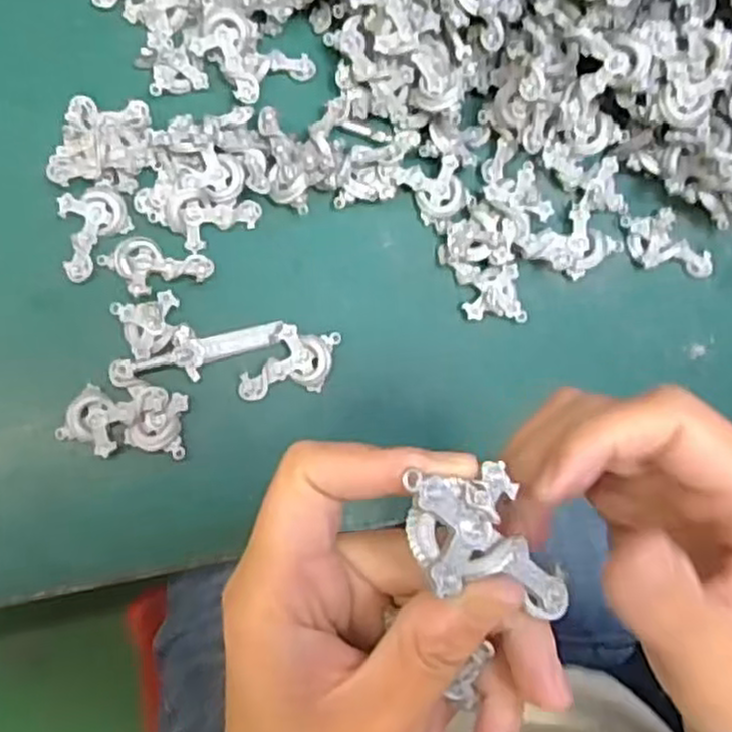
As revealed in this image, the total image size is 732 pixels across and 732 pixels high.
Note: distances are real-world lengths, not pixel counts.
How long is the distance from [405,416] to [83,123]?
0.205 meters

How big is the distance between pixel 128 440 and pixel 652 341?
262 mm

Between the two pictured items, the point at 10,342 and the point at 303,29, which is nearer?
the point at 10,342

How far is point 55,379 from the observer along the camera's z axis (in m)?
0.346

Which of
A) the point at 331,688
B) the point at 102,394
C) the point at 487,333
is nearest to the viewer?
the point at 331,688

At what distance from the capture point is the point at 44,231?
34.8 cm

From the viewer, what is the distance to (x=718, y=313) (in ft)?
1.326

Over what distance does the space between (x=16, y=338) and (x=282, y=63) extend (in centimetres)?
18.6

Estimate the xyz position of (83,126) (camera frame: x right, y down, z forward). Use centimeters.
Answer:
(-13.3, -11.3, 34.3)

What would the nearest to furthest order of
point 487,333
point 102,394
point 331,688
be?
point 331,688
point 102,394
point 487,333

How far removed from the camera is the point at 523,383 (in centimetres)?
37.3

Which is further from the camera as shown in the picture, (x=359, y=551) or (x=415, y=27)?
(x=415, y=27)

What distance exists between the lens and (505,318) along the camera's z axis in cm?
37.3

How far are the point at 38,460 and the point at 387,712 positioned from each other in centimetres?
21.7

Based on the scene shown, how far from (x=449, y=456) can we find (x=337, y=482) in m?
0.027

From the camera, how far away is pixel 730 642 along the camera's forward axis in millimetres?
178

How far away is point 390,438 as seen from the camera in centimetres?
36.1

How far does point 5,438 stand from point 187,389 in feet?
0.281

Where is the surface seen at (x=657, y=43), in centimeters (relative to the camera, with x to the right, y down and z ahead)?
(12.9, -14.5, 35.5)

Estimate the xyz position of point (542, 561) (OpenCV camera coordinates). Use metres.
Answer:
(0.041, 0.047, 0.186)

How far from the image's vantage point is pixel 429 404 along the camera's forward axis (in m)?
0.364

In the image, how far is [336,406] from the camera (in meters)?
0.356
